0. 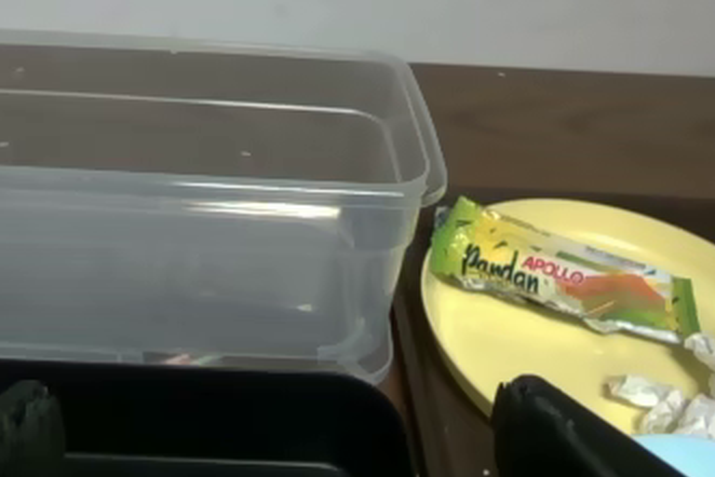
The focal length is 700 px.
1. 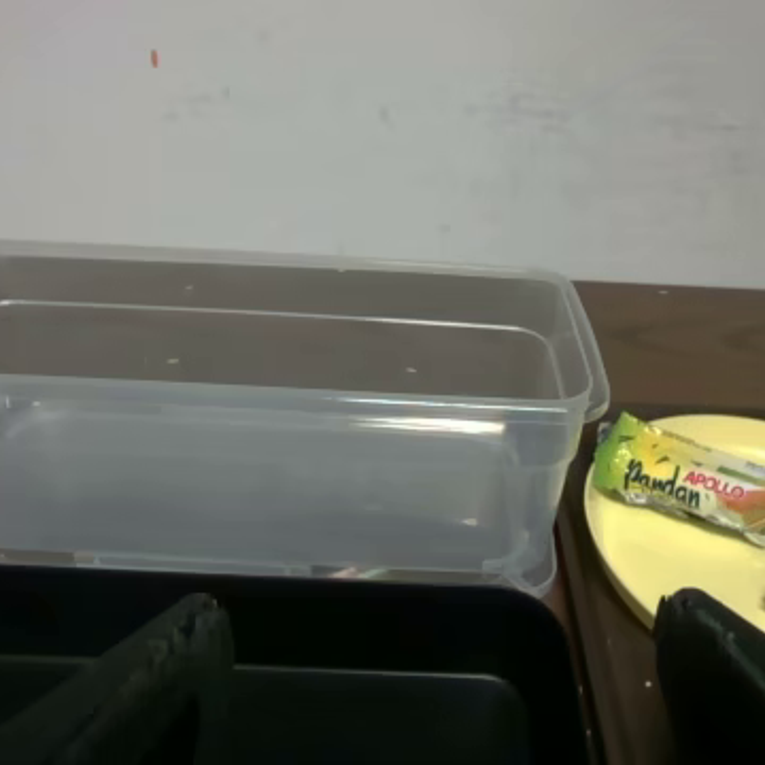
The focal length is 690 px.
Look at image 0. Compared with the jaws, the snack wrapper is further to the right in the image.
